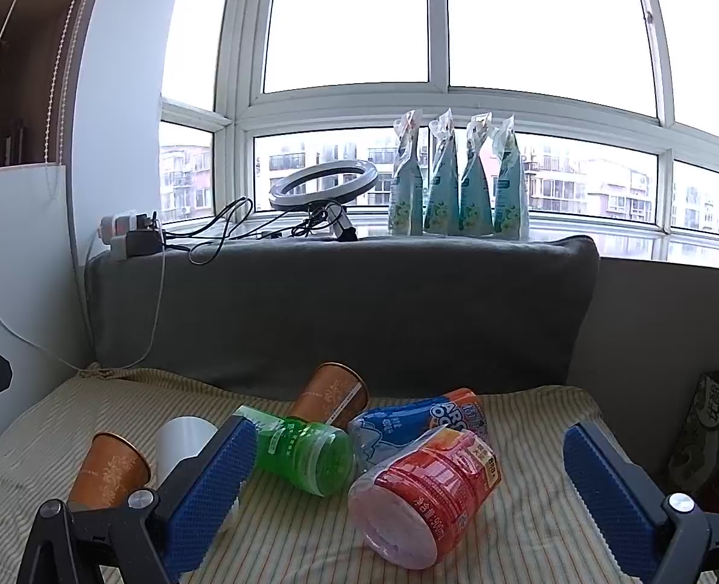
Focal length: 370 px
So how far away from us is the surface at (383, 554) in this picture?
0.220 m
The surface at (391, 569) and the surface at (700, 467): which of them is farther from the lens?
the surface at (700, 467)
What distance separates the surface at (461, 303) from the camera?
0.463 m
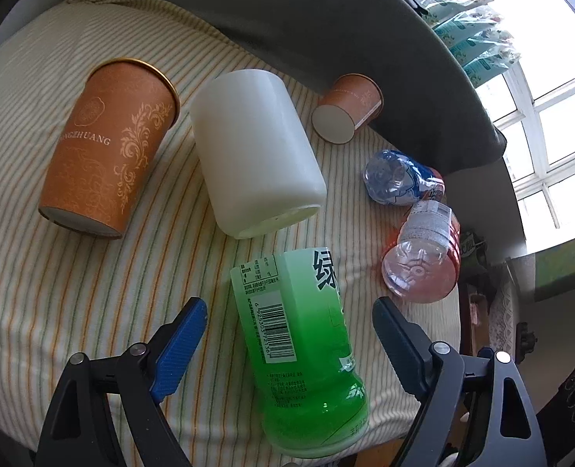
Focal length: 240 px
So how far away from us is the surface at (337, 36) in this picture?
0.244 m
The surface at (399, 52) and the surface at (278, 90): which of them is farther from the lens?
the surface at (399, 52)
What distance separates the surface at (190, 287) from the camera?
0.134 m
